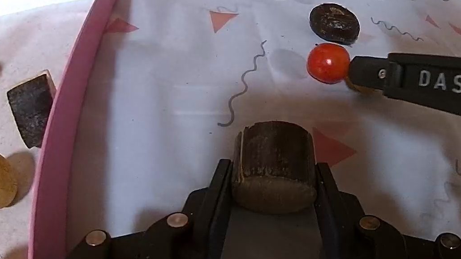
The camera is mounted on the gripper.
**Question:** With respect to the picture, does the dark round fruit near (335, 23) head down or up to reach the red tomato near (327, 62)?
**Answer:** Down

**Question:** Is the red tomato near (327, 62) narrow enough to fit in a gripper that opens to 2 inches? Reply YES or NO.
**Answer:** YES

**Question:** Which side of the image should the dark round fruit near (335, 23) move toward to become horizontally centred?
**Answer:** Left

